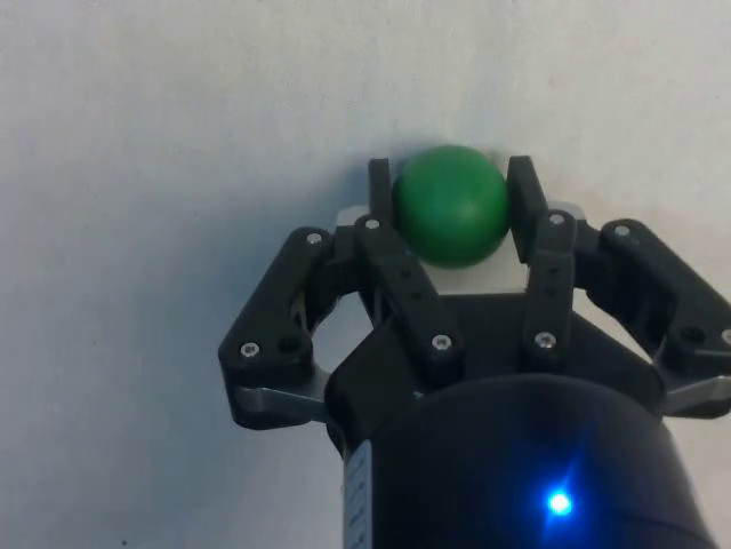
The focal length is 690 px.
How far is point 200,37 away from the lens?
0.244m

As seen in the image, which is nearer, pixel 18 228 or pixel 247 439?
pixel 18 228

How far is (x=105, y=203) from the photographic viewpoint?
280 millimetres

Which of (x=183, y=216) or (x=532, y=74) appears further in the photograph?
(x=183, y=216)

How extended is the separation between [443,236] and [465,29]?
72mm

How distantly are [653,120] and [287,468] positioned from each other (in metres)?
0.241

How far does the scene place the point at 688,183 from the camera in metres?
0.278

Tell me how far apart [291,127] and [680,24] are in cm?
14.2

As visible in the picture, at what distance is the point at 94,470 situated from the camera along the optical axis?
0.366 metres

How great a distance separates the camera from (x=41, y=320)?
312 millimetres

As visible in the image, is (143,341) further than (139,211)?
Yes

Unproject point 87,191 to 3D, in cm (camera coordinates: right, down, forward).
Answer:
(-11.1, -3.8, 27.7)

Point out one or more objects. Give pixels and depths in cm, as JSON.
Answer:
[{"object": "green ball", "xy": [452, 205], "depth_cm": 24.6}]

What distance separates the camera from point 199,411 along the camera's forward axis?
34.4cm

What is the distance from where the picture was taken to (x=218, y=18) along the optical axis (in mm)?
241

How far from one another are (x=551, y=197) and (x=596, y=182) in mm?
18

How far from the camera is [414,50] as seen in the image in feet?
0.811

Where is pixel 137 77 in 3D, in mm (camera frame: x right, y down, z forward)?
(-83, -75, 252)
